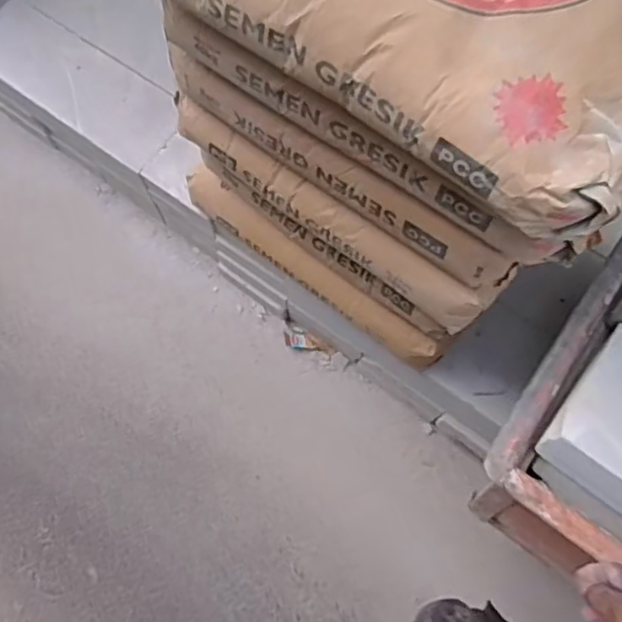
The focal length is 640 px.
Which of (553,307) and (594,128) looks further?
(553,307)

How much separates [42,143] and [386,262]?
3.827 ft

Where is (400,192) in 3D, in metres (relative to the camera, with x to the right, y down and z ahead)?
(0.105, -0.144, 0.760)

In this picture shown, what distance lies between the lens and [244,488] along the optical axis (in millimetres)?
1418

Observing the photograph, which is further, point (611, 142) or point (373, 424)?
point (373, 424)

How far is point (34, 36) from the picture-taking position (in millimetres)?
1408

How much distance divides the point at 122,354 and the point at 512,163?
1.144 metres

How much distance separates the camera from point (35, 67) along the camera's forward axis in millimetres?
1402

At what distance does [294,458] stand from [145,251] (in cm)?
60.8

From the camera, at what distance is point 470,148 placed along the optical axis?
1.818 feet

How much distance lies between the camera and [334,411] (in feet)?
4.882

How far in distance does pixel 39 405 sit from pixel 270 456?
53.6 centimetres

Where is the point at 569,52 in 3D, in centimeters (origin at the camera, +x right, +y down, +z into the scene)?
(21.4, -21.8, 52.8)

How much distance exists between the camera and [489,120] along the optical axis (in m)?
0.540

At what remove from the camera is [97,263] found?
155.1 centimetres

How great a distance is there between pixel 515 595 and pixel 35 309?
1200 millimetres

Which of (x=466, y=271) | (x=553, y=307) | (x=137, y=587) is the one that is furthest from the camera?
(x=137, y=587)

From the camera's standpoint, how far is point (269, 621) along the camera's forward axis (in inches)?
53.39

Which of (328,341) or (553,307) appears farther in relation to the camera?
(328,341)

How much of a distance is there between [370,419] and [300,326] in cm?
25.8

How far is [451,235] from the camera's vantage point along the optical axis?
30.20 inches

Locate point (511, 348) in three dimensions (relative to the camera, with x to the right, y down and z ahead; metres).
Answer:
(0.370, 0.062, 1.256)

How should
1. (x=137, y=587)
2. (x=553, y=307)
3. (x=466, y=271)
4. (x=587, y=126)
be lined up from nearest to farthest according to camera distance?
(x=587, y=126), (x=466, y=271), (x=553, y=307), (x=137, y=587)
